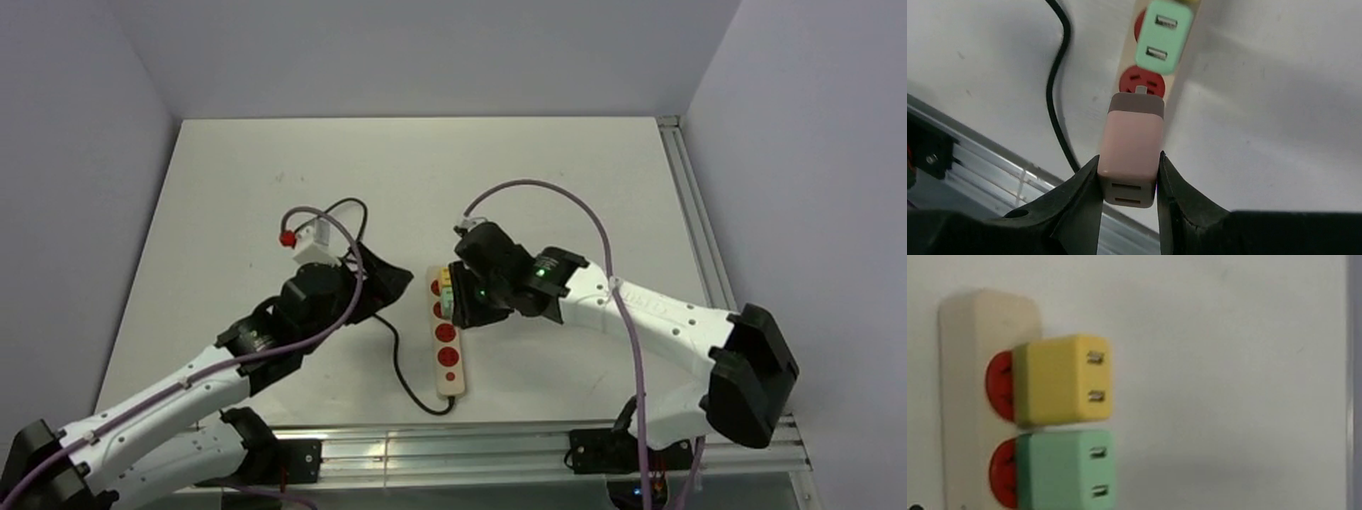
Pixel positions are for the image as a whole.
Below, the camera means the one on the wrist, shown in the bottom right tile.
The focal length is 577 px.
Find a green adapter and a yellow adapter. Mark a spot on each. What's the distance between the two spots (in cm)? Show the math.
Green adapter: at (1067, 474), depth: about 26.7 cm
Yellow adapter: at (1060, 380), depth: about 26.6 cm
Gap across the image: about 4.4 cm
Depth gap = 26.7 - 26.6 = 0.1 cm
Total distance = sqrt(gap across the image^2 + depth gap^2) = sqrt(4.4^2 + 0.1^2) = 4.4 cm
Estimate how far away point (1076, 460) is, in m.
0.264
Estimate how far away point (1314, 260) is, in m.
0.612
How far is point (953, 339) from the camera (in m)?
0.283
